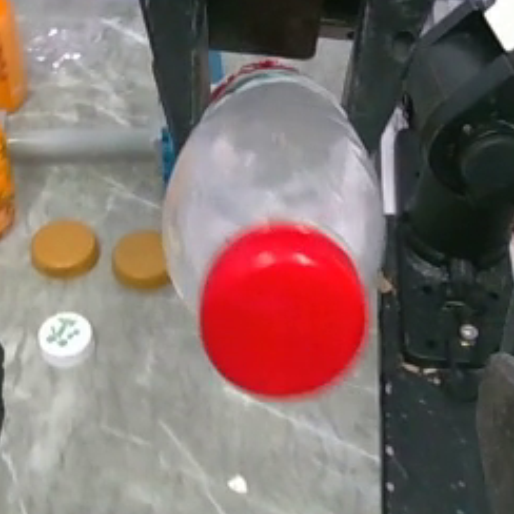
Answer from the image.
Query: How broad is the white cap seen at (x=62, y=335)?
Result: ~3.0 centimeters
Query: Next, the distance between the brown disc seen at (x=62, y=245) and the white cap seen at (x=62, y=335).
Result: ~6.8 centimeters
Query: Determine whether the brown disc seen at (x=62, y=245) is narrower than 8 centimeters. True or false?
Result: True
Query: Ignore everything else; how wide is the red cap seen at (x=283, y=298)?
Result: ~3.0 centimeters
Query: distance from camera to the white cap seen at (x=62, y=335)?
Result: ~45.5 centimeters
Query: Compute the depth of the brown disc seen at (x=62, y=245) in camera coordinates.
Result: ~49.8 centimeters
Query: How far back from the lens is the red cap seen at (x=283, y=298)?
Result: ~14.6 centimeters
